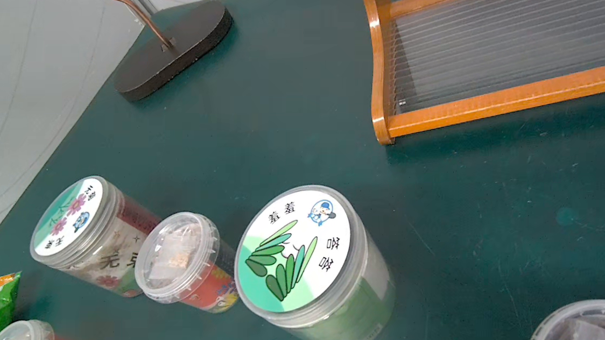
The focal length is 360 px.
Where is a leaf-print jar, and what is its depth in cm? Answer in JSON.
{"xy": [314, 277], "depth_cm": 20.8}
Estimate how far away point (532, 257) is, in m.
0.256
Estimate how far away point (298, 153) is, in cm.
39.2
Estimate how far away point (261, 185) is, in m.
0.387
